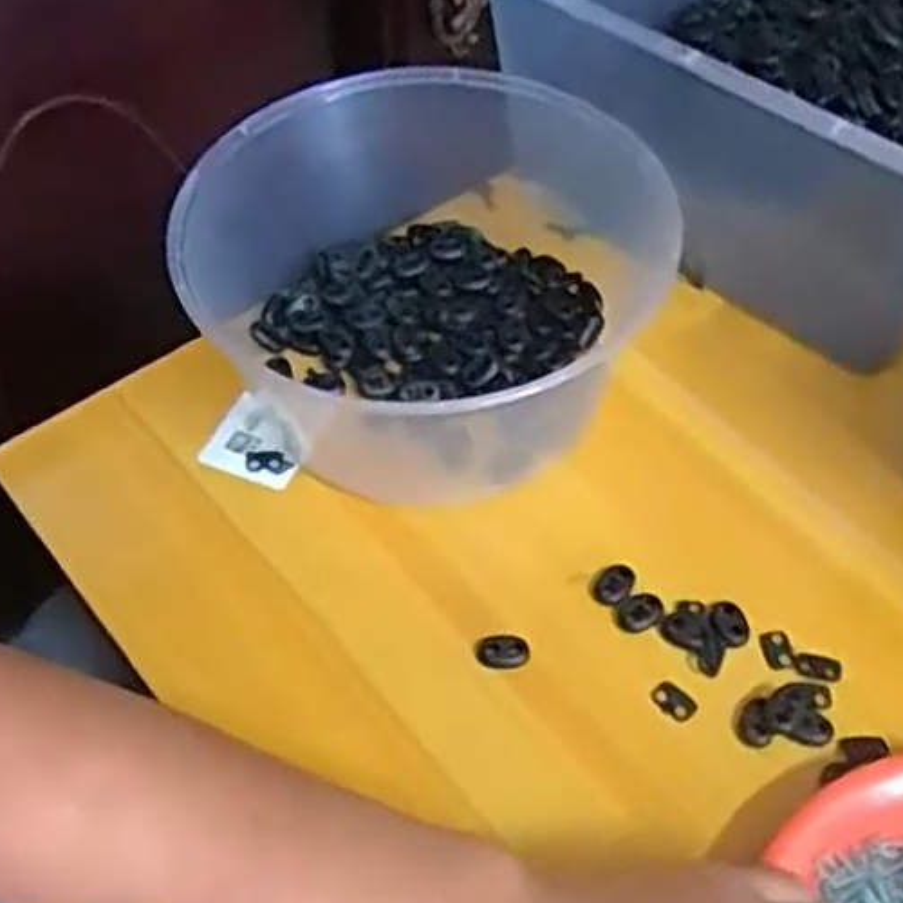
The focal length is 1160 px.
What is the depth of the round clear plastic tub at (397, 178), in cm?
58.4
